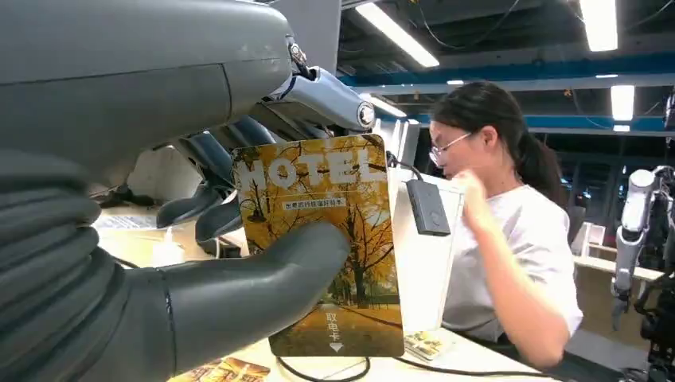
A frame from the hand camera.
From pixel column 429, row 192, how far is pixel column 415, row 191 (inches)?
~0.9 inches.
Distance of pixel column 415, row 191 from the lens (inches)?
~16.4 inches.
Could you estimate how far pixel column 429, row 192 is from the camera (inches)?
~16.9 inches.
